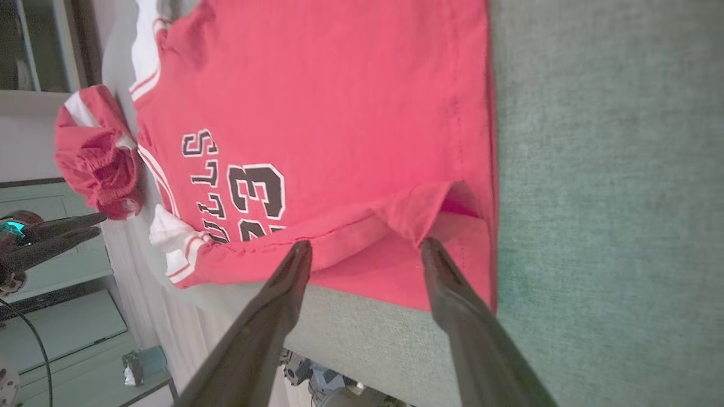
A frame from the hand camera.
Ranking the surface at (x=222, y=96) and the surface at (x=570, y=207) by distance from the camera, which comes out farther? the surface at (x=222, y=96)
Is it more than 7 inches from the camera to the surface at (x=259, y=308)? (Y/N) N
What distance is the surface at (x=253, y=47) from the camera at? 6.9 inches
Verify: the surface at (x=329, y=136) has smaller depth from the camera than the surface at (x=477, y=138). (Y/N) N
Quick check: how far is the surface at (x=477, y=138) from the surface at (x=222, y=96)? 7.6 inches
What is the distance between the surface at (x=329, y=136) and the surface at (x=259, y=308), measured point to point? 4.4 inches
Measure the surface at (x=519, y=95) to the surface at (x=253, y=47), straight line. 6.3 inches
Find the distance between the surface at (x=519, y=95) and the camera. 4.5 inches
